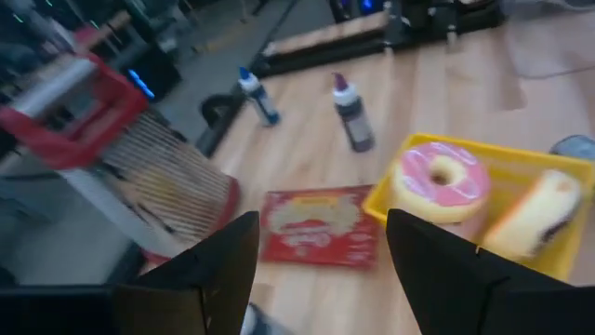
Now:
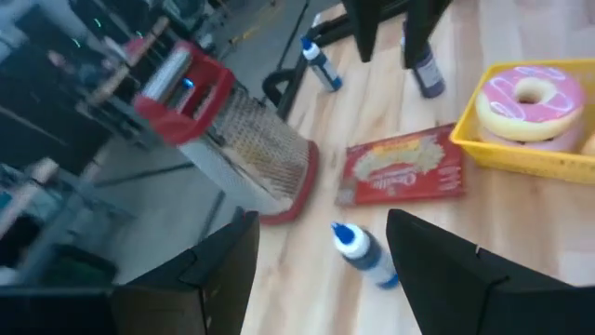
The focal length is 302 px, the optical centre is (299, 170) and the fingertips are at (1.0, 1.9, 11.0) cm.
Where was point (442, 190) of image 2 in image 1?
[352, 259]
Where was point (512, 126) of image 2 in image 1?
[422, 205]
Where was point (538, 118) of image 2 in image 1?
[446, 201]
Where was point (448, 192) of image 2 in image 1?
[357, 262]
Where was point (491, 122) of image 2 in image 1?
[403, 197]
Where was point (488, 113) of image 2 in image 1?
[401, 186]
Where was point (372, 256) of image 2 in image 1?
[261, 332]
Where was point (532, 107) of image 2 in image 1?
[442, 188]
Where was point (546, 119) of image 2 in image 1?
[453, 204]
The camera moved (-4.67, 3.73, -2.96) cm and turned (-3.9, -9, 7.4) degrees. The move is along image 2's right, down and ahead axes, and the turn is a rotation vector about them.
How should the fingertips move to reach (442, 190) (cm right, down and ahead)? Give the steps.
Same point in image 1: (352, 259)
Lens distortion: small
With the camera's turn undone = (352, 259) rotated by (3.9, 9, -7.4) degrees = (411, 230)
Shift in y = 230 - 190 = 40 px
Pixels from centre = 230 - 170 = 60 px
Depth = (focal length × move down - pixels from centre × move ahead) / shift = (302 × 3.73 - 60 × (-2.96)) / 40 = (1126.46 - (-177.6)) / 40 = 1304.06 / 40 = 32.6 cm
Right of the camera ≈ 15.6 cm
Down from the camera ≈ 2.2 cm
Offset = (right, down, depth) - fingertips = (15.6, 2.2, 32.6) - (1.0, 1.9, 11.0) = (14.6, 0.3, 21.6) cm
Between the fingers? no
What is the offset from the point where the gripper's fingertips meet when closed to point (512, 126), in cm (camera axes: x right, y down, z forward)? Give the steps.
Same point in image 1: (422, 205)
Lens distortion: small
With the camera's turn undone = (422, 205) rotated by (3.9, 9, -7.4) degrees = (483, 166)
Shift in y = 166 - 126 = 40 px
Pixels from centre = 166 - 170 = -4 px
Depth = (focal length × move down - pixels from centre × move ahead) / shift = (302 × 3.73 - (-4) × (-2.96)) / 40 = (1126.46 - 11.84) / 40 = 1114.62 / 40 = 27.9 cm
Right of the camera ≈ 19.9 cm
Down from the camera ≈ -4.2 cm
Offset = (right, down, depth) - fingertips = (19.9, -4.2, 27.9) - (1.0, 1.9, 11.0) = (18.9, -6.1, 16.9) cm
Between the fingers? no
